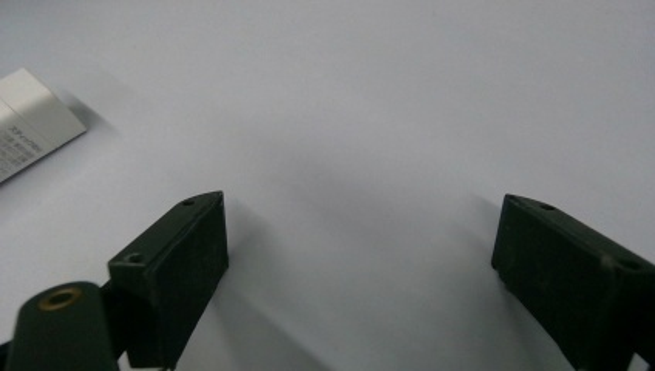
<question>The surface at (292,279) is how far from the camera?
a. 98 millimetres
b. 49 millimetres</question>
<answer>a. 98 millimetres</answer>
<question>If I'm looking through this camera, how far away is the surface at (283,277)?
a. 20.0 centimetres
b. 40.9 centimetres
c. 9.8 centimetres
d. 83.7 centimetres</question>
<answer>c. 9.8 centimetres</answer>
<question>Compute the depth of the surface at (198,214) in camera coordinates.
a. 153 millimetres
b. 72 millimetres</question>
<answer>b. 72 millimetres</answer>
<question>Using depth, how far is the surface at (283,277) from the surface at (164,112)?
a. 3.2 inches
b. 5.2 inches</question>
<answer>a. 3.2 inches</answer>
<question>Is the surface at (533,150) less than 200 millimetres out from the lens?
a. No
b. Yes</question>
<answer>b. Yes</answer>
